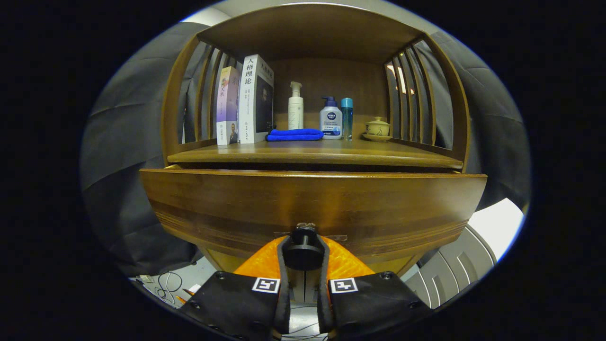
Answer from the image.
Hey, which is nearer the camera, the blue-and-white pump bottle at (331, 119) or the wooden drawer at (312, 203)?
wooden drawer
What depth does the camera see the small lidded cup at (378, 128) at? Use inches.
14.7
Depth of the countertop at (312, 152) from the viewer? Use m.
0.189
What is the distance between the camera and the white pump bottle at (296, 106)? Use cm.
38.1
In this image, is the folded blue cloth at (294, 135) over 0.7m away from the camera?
no
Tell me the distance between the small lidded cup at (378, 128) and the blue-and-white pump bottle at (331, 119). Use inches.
5.2
